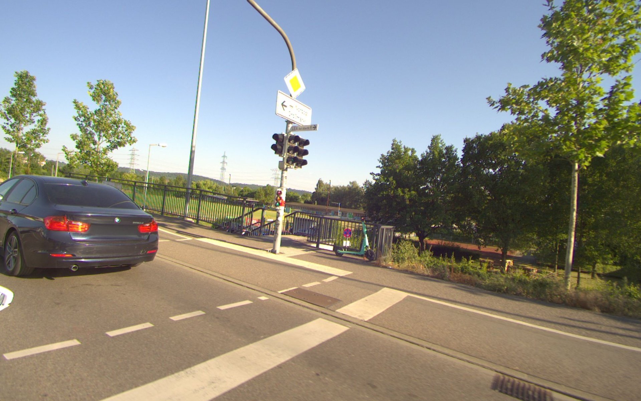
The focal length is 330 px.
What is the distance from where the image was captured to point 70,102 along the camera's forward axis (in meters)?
18.9

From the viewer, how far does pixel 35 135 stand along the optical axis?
2605 cm

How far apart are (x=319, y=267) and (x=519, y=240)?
30960 mm

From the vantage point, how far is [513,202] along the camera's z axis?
30.0m

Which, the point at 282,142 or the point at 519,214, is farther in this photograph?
the point at 519,214

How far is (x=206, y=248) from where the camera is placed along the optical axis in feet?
29.0

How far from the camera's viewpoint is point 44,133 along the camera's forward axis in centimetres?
2603

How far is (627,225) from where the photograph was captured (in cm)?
2533

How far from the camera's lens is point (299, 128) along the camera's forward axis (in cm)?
898

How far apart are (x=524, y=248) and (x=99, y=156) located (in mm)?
39273

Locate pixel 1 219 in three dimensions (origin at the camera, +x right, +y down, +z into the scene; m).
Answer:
(-4.75, 0.14, 4.89)

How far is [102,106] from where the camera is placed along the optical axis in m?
20.1

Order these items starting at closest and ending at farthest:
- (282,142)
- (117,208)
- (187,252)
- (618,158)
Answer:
(117,208) < (187,252) < (282,142) < (618,158)

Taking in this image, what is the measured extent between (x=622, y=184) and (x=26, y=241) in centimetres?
4017

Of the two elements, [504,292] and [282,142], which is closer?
[504,292]

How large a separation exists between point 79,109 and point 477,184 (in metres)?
30.2

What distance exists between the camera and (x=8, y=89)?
81.6ft

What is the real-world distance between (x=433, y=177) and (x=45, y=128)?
34.2 m

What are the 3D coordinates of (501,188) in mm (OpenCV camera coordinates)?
(16090, -1801, 29464)

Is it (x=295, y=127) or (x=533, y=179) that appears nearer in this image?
(x=295, y=127)

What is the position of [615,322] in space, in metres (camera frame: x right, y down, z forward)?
(5.15, 1.90, 5.78)

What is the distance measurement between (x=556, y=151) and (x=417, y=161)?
2863cm

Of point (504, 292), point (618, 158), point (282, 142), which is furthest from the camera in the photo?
point (618, 158)
